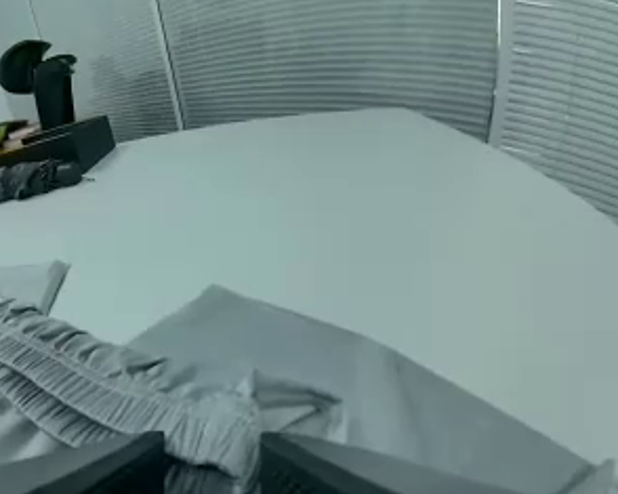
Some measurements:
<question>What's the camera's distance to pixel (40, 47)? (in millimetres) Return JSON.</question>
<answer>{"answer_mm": 686}</answer>
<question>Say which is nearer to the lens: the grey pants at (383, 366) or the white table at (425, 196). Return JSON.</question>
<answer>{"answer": "grey pants"}</answer>
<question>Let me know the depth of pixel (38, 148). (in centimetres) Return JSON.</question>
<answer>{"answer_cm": 43.1}</answer>
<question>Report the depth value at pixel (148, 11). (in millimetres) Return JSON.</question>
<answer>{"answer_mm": 961}</answer>
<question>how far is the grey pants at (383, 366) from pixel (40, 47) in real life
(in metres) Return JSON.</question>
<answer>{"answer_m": 1.224}</answer>
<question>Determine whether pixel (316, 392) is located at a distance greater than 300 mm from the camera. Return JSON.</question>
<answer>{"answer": false}</answer>
